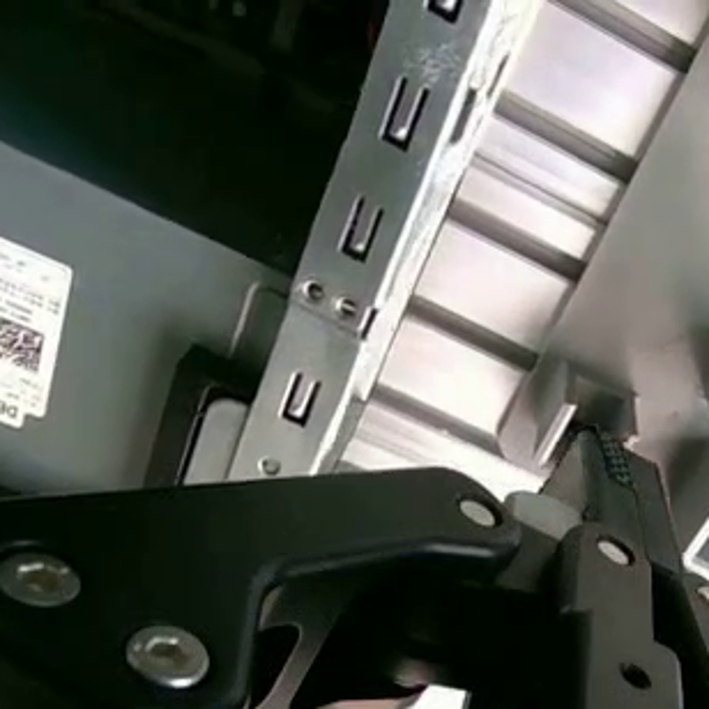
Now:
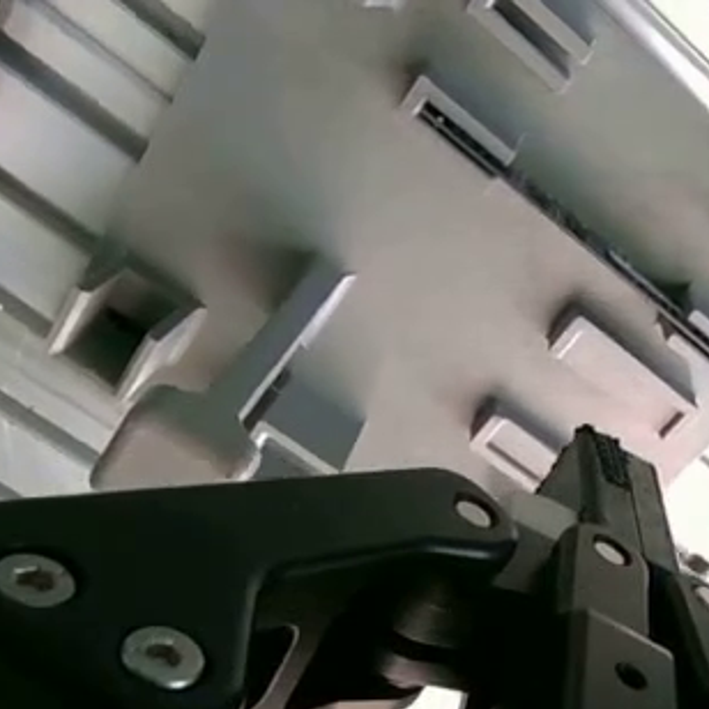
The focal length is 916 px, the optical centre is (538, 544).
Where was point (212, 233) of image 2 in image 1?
[645, 329]
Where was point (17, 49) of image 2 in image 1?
[473, 212]
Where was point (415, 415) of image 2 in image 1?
out of view
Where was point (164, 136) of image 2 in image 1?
[600, 255]
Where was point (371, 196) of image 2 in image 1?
out of view
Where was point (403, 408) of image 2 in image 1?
out of view
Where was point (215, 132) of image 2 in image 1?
[648, 241]
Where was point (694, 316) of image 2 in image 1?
out of view
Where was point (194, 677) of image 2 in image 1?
on the gripper
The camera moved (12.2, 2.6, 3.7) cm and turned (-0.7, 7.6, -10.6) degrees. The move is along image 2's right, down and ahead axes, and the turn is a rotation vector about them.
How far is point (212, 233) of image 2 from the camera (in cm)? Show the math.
Match in image 1: (645, 329)
Lens distortion: small
With the camera's turn undone = (645, 329) rotated by (0.7, -7.6, 10.6) degrees = (562, 331)
Shift in x = 562 − 212 = 350 px
Pixels from centre = 562 − 538 = 24 px
Depth = (focal length × move right − pixels from centre × move ahead) / shift = (916 × 12.2 − 24 × 3.7) / 350 = (11175.2 − 88.8) / 350 = 11086.4 / 350 = 31.7 cm
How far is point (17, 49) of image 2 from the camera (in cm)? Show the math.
Match in image 1: (473, 212)
Lens distortion: too large to triangulate
Depth ≈ 29.0 cm
